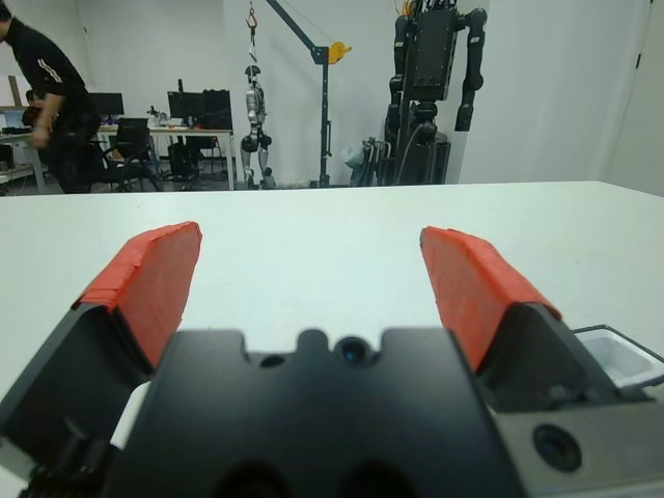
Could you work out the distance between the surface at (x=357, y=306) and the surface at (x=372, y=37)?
3.2 meters.

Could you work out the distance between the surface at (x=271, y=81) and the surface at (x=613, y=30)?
2.6 meters.

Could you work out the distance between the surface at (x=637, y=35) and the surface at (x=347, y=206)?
3.1 meters.

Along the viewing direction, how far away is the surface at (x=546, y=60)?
2.2 meters.

